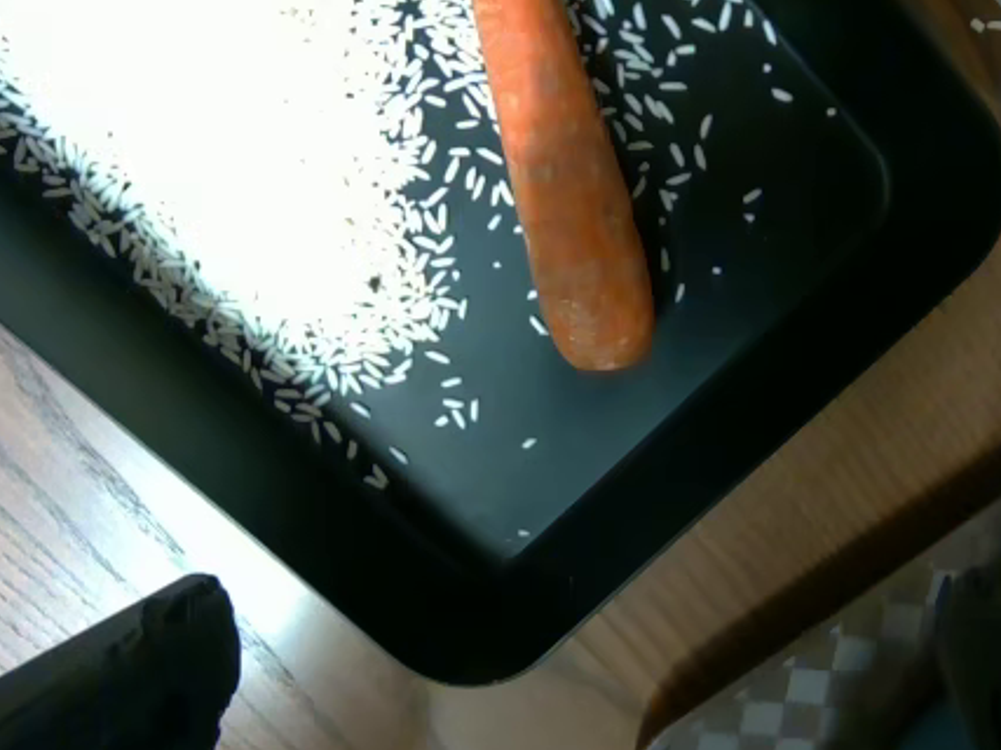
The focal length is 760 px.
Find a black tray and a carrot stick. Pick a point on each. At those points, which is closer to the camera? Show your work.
Black tray: at (470, 603), depth ≈ 21.7 cm
Carrot stick: at (589, 270), depth ≈ 18.2 cm
Comparison: 18.2 < 21.7
Answer: carrot stick
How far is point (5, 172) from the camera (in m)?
0.191
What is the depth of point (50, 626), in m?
0.224
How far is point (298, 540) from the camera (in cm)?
18.5
